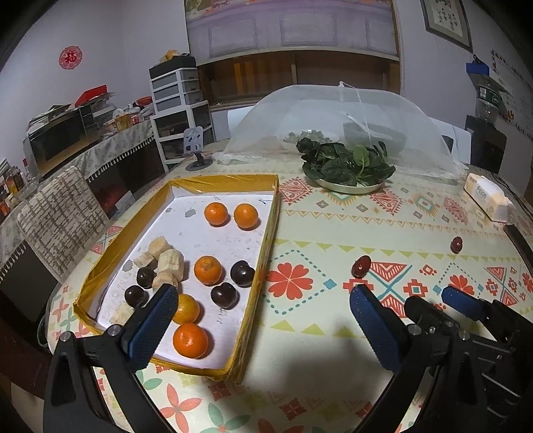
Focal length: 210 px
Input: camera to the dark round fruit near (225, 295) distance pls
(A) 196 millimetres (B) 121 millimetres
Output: (A) 196 millimetres
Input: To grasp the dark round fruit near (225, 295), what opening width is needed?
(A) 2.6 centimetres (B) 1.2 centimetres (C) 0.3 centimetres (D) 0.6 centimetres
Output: (A) 2.6 centimetres
